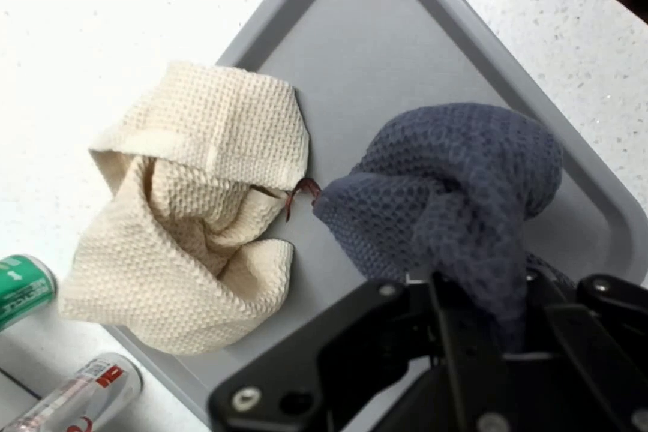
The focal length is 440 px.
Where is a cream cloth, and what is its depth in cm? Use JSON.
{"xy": [177, 258], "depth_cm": 26.1}
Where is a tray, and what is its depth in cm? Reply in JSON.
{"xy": [381, 59], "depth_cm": 29.1}
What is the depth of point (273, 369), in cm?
9.0
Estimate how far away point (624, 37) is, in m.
0.259
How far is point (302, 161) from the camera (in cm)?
31.0
